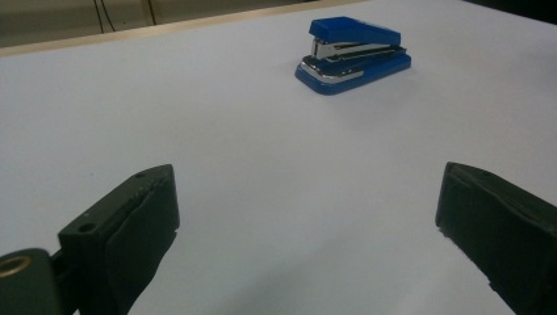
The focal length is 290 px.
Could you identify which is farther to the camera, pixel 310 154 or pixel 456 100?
pixel 456 100

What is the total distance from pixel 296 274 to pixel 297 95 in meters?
0.175

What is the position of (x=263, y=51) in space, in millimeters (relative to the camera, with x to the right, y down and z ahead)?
(-19, -128, 343)

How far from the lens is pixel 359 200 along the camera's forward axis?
0.185 meters

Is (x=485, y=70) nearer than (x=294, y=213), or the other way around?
(x=294, y=213)

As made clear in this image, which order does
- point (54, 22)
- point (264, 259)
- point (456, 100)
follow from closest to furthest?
point (264, 259) < point (456, 100) < point (54, 22)

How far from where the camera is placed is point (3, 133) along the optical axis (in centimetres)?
21.8

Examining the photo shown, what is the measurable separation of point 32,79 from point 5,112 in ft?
0.185

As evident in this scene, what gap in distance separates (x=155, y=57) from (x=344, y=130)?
23.0 centimetres

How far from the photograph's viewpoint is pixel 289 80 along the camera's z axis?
294 mm

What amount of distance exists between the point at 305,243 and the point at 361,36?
210 millimetres

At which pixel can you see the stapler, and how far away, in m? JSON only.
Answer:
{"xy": [354, 55], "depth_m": 0.284}

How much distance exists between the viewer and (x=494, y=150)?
228mm

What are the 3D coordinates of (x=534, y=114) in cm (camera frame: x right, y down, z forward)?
(24.2, -4.1, 26.8)

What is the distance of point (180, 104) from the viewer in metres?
0.255

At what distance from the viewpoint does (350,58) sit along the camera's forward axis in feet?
0.933

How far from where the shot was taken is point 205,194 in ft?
0.600

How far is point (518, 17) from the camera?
0.480 m
